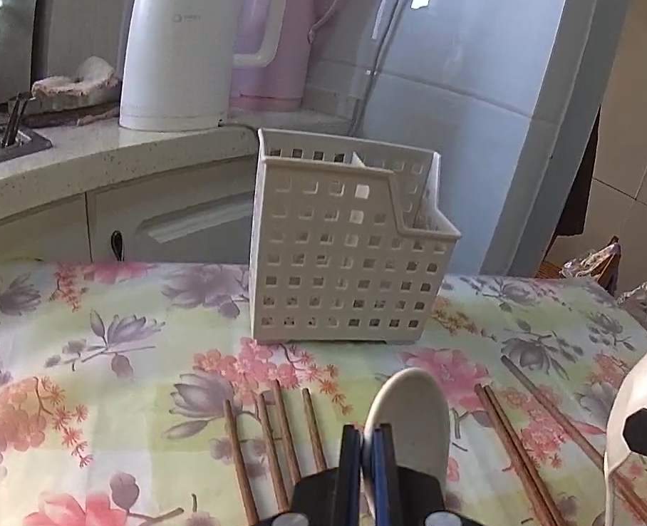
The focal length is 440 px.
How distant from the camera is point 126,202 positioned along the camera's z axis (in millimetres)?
505

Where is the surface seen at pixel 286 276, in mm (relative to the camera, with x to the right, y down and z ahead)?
(-26, 9, 309)

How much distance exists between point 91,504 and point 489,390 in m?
0.298

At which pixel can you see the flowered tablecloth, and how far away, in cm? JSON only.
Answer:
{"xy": [13, 433], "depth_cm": 21.7}

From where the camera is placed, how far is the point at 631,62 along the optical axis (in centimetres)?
166.1

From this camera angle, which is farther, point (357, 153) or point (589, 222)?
point (589, 222)

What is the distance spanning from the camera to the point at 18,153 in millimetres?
402

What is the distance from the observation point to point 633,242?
1917 millimetres

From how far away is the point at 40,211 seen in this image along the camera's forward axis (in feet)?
1.343

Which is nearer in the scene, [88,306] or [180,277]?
[88,306]

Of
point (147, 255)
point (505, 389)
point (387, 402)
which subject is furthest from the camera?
point (147, 255)

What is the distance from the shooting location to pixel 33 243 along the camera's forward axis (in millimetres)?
418

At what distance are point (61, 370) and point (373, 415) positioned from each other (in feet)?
0.842

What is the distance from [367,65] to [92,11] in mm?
550

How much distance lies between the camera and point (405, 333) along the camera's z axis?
359 mm

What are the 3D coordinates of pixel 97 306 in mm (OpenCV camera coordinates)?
(-197, 30, 345)

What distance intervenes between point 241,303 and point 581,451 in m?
0.313

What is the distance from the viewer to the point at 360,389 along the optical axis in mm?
311

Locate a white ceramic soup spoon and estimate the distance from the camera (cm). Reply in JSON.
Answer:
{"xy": [412, 426], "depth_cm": 13.1}
